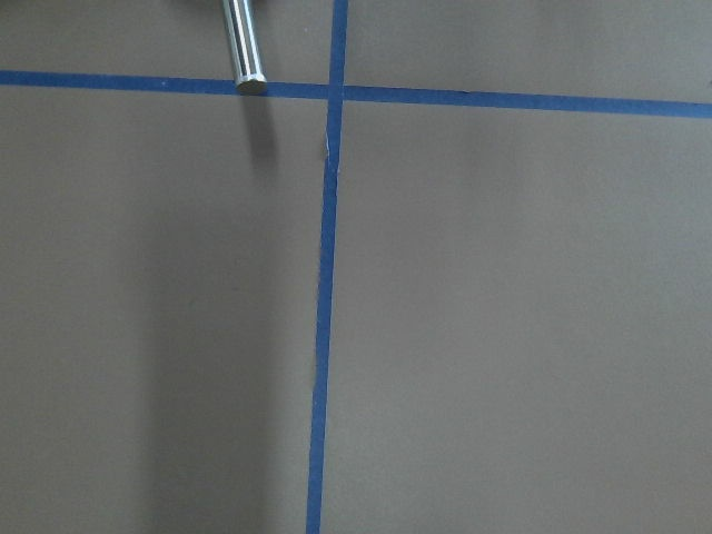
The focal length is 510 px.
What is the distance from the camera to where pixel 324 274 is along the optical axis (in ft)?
1.167

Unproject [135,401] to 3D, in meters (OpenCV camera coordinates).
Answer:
(-0.155, 0.095, 0.358)

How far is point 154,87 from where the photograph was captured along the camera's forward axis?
35.3 centimetres

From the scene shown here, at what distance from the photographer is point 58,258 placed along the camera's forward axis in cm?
35.6

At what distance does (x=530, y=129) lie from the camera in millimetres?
353

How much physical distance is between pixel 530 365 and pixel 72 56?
38.1 cm

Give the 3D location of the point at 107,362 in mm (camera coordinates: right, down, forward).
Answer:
(-174, 67, 357)

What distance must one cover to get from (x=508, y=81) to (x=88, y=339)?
0.340 meters

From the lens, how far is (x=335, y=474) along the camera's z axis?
35.9 cm

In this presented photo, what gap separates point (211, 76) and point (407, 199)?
15.9 centimetres

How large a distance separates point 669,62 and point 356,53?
0.215m

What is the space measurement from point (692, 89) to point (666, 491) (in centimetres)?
28.0

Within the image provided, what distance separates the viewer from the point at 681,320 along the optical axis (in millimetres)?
356

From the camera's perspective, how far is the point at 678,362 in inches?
14.04

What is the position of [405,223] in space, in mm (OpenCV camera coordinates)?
(33, -29, 355)

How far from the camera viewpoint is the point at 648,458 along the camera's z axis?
358 millimetres

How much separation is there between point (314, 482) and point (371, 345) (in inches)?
4.09

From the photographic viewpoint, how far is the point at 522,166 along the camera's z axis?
1.160 ft
